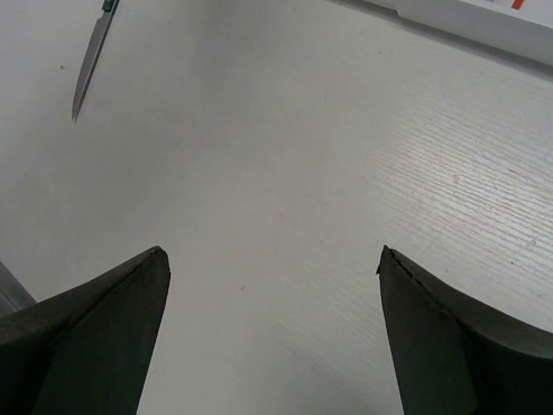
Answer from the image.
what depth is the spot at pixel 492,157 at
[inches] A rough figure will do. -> 11 inches.
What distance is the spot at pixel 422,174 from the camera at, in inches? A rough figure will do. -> 12 inches.
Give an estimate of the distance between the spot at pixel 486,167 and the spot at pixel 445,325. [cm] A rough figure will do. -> 22 centimetres.
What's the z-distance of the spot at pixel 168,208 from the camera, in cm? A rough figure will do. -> 38 centimetres.
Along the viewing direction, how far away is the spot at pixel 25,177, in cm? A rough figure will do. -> 48 centimetres.
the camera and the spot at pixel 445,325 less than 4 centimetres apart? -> No.
